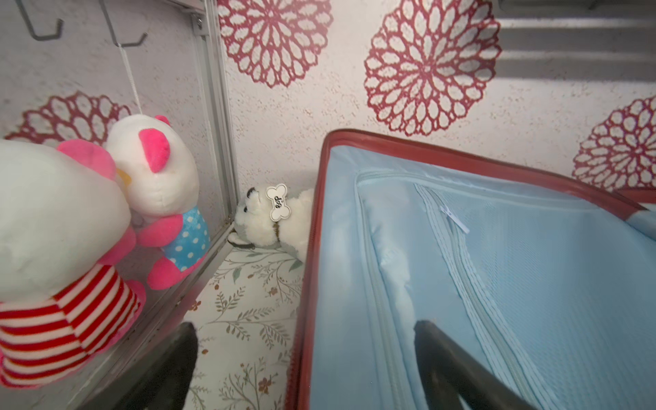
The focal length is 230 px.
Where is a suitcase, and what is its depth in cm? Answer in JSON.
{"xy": [483, 246], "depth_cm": 17.4}
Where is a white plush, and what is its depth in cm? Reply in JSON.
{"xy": [65, 212], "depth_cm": 15.9}
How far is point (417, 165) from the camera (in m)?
0.246
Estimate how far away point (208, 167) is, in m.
0.451
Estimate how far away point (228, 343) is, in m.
0.272
